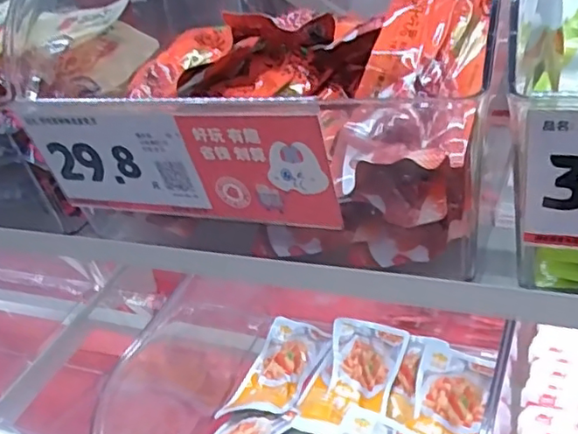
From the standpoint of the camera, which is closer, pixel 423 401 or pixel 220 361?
pixel 423 401

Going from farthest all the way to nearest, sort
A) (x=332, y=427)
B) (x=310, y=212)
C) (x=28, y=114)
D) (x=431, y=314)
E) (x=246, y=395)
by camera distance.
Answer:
(x=431, y=314)
(x=246, y=395)
(x=332, y=427)
(x=28, y=114)
(x=310, y=212)

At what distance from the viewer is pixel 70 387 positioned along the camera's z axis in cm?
67.2

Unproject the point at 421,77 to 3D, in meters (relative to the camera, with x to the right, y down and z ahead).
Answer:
(0.062, -0.064, 0.287)

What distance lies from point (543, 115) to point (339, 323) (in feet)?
1.24

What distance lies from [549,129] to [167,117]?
15.9 cm

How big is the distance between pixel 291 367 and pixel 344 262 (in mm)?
264

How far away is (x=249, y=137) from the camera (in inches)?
10.37

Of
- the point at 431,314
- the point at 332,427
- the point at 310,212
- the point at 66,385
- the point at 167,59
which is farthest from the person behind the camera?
the point at 431,314

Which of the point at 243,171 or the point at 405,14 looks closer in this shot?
the point at 243,171

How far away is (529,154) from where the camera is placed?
21.7 cm

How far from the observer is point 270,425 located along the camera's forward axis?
1.559 feet

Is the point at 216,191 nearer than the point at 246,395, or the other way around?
the point at 216,191

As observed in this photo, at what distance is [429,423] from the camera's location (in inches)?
18.36

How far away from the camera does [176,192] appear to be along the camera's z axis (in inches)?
12.01

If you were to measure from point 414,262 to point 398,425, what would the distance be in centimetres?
22.7

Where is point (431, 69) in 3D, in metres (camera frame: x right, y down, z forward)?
(0.067, -0.068, 0.288)

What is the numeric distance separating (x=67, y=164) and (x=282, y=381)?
0.29 meters

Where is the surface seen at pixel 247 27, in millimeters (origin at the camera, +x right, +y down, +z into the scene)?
(-26, -118, 389)

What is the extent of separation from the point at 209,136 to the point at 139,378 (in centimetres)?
37.2

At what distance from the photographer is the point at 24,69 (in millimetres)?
353

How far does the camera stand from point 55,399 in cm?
65.8

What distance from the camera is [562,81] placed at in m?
0.27
